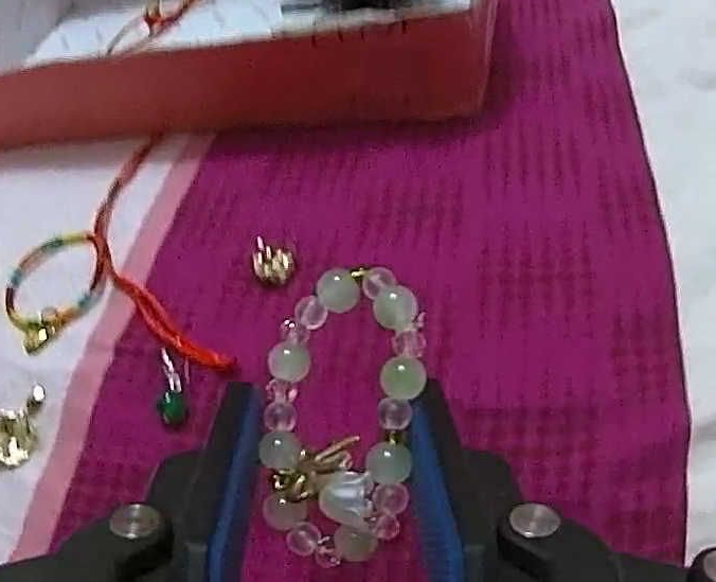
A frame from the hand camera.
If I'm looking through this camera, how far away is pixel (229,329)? 8.0 inches.
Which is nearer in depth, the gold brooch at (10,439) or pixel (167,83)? The gold brooch at (10,439).
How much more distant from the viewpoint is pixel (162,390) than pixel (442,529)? 4.3 inches.
